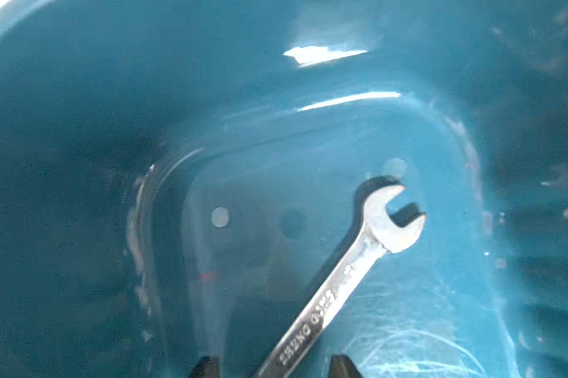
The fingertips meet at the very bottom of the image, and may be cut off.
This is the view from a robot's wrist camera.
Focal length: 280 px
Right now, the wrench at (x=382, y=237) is 5.7 cm from the gripper tips.
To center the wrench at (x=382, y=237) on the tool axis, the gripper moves 4.0 cm to the right and 3.1 cm up.
